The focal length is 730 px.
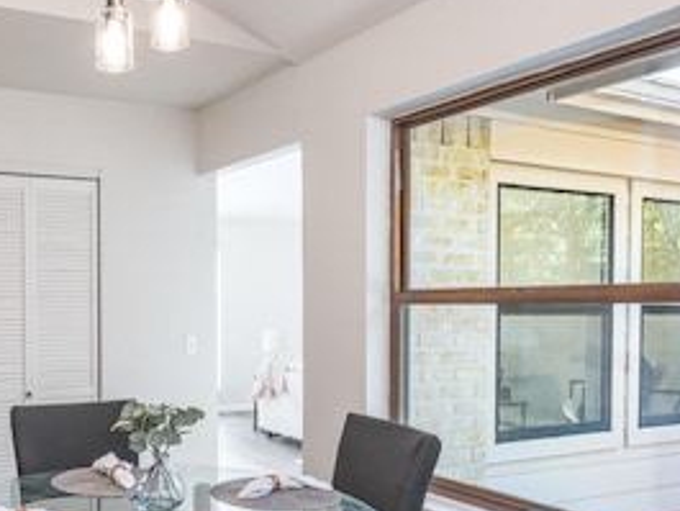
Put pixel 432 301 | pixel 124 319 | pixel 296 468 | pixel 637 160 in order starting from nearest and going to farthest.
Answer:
pixel 637 160
pixel 432 301
pixel 124 319
pixel 296 468

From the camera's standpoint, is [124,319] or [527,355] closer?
[527,355]

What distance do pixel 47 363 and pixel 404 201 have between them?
1975 mm

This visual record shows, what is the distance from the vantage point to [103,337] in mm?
3793

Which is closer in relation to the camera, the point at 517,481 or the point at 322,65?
the point at 517,481

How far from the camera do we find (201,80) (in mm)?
3671

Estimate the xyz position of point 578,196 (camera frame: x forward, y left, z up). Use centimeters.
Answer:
(265, -72, 18)

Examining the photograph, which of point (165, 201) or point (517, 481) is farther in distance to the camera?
point (165, 201)

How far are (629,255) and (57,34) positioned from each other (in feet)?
7.35

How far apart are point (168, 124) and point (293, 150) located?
3.08ft

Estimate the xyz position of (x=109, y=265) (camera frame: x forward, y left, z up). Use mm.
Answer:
(3839, 1269, -52)

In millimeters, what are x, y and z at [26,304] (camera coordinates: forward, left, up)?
(3540, 1629, -248)

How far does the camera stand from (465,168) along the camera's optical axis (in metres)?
3.02

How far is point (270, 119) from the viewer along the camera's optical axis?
3.66 meters

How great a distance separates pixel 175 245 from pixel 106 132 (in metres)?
0.74

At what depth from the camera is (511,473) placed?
2787 millimetres

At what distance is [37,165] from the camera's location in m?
3.61

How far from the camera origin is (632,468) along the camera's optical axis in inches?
96.1

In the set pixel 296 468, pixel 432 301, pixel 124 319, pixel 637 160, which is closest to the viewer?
pixel 637 160

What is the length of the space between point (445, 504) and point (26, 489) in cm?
154

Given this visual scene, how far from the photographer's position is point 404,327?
314cm

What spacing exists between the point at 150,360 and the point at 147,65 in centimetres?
160

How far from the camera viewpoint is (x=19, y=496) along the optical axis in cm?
207
